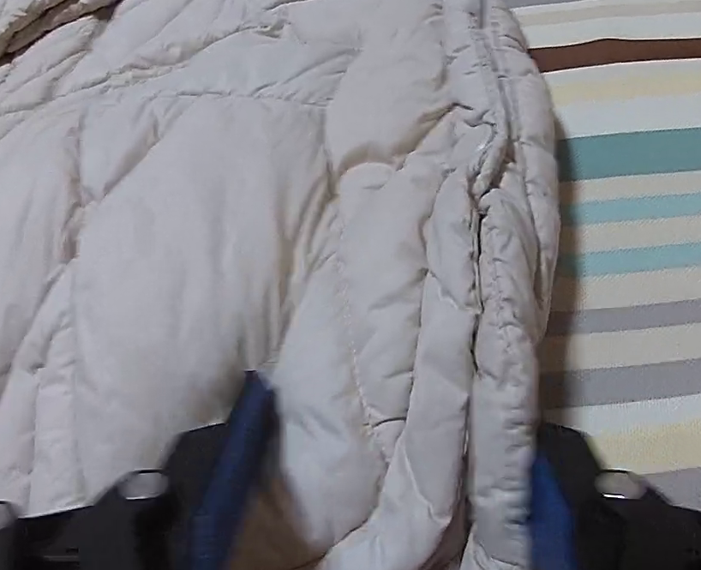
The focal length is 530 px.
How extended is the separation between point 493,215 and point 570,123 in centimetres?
7.9

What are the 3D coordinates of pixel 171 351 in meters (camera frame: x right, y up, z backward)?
(-0.044, -0.017, -0.125)

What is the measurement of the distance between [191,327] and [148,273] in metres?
0.024

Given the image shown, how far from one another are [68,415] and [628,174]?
18.3 centimetres

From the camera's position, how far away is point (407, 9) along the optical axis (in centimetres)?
17.2

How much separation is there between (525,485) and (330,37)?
0.522ft

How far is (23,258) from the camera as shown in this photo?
165mm

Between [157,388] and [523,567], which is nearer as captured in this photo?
[523,567]

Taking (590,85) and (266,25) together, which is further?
(266,25)

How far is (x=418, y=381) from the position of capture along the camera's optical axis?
0.104 m

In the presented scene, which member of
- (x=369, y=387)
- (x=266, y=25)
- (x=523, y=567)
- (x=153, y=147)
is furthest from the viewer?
(x=266, y=25)

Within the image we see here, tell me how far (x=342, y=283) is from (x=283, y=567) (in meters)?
0.065

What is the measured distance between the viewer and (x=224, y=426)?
0.315 ft

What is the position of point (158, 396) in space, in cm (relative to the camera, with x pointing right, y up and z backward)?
(-4.7, -2.8, -12.2)

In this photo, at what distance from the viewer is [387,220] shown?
0.405 ft

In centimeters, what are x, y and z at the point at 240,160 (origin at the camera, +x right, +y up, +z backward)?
(-3.2, 3.6, -14.9)

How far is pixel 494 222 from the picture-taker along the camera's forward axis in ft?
0.370

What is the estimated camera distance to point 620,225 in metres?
0.142

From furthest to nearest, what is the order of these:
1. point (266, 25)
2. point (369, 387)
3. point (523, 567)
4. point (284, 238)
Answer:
point (266, 25) → point (284, 238) → point (369, 387) → point (523, 567)

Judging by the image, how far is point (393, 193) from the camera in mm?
129

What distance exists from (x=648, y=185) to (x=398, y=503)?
4.78 inches

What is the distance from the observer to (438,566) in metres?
0.096

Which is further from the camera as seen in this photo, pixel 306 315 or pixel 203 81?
pixel 203 81
